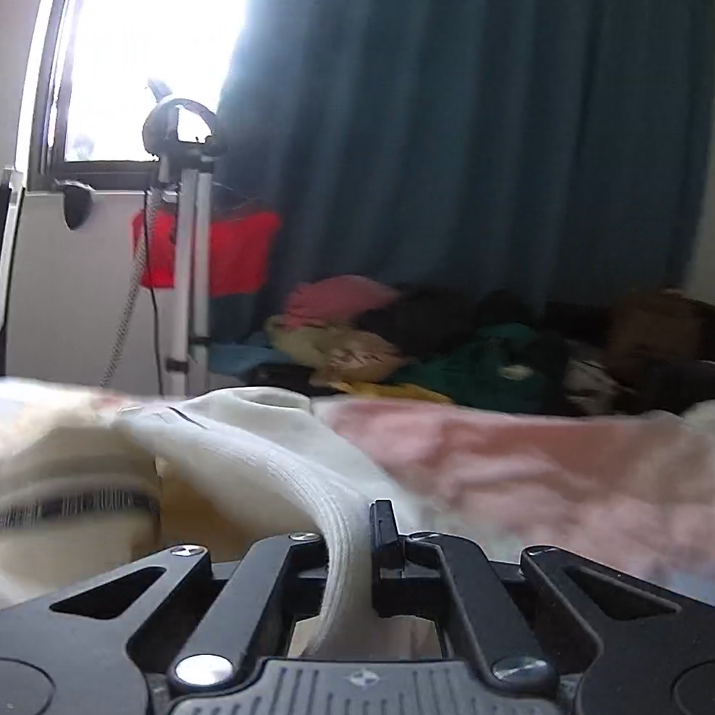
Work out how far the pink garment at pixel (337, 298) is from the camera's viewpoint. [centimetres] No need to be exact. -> From where the picture was taken, the pink garment at pixel (337, 298) is about 143 centimetres away.
